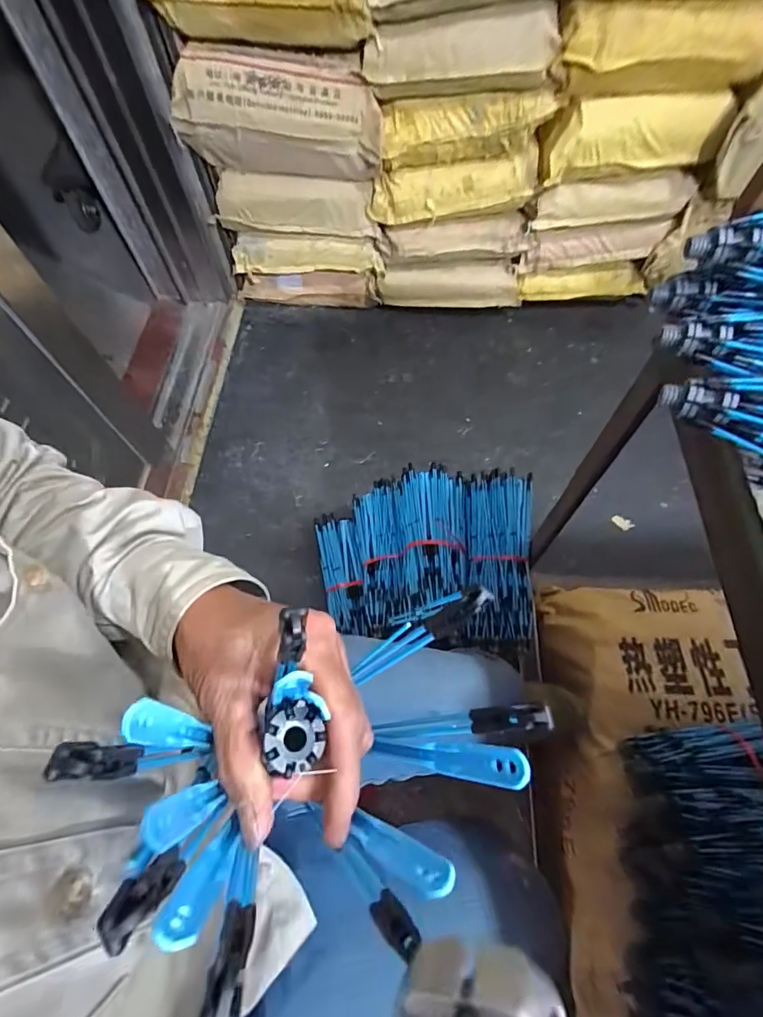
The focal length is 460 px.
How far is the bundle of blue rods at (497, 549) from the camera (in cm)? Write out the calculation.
Endpoints: (497, 469), (499, 650)
Real span ≈ 30.7 cm
Apparent span = √((499 - 497)² + (650 - 469)²) = 181 px
Depth = focal length × real span / apparent span = 460 × 30.7 / 181 = 78.0 cm
